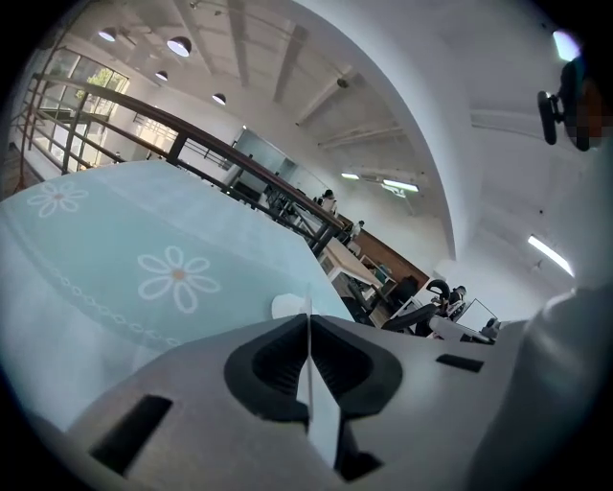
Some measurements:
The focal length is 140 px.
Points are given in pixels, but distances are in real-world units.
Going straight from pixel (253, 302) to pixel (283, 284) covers 13.0 cm.
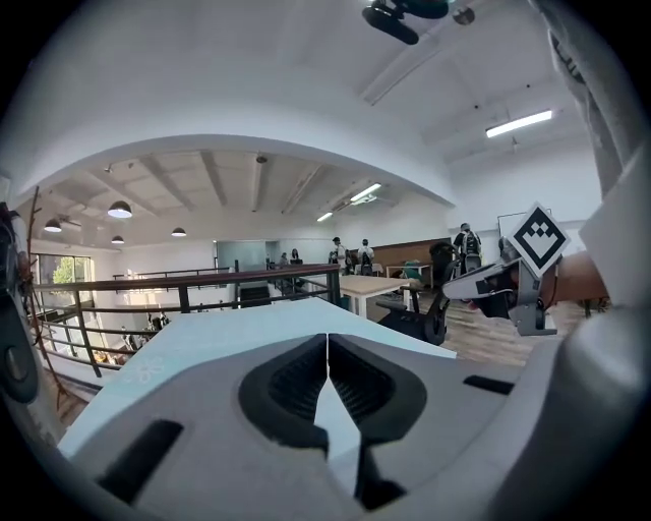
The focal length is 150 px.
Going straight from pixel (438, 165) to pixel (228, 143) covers 385.9 cm.
